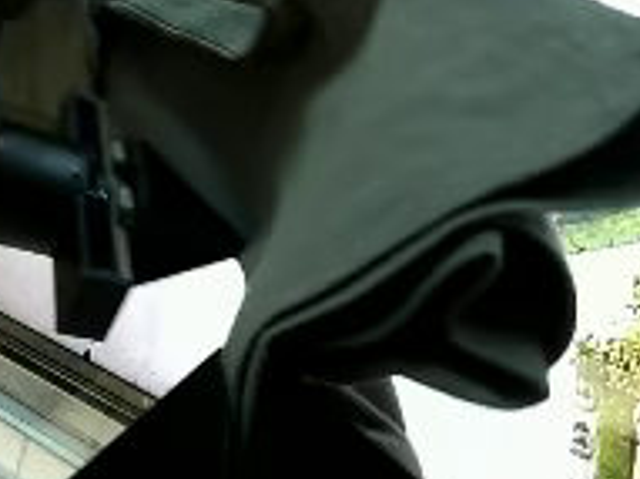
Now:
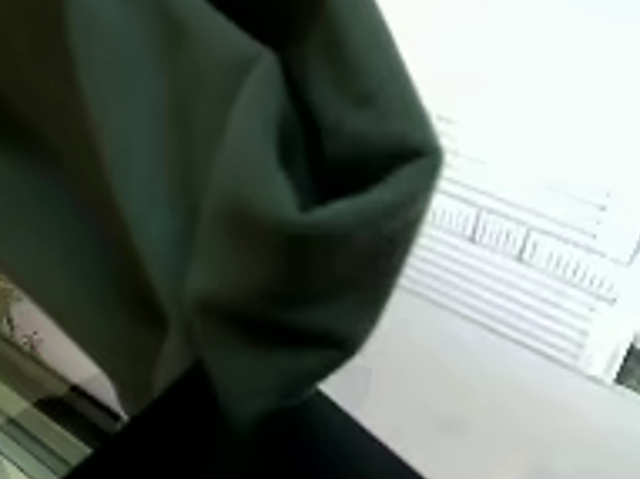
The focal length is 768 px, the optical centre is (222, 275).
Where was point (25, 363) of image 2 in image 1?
out of view
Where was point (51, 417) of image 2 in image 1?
out of view
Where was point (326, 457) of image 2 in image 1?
on the gripper
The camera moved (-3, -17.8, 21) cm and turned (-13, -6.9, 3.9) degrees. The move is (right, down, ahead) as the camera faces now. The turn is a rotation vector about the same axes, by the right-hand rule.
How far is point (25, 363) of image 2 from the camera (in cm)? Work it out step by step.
Match in image 1: out of view, so can't triangulate
Depth by eye ≈ 48.0 cm
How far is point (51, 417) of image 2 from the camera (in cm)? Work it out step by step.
Match in image 1: out of view, so can't triangulate
Depth by eye ≈ 47.2 cm
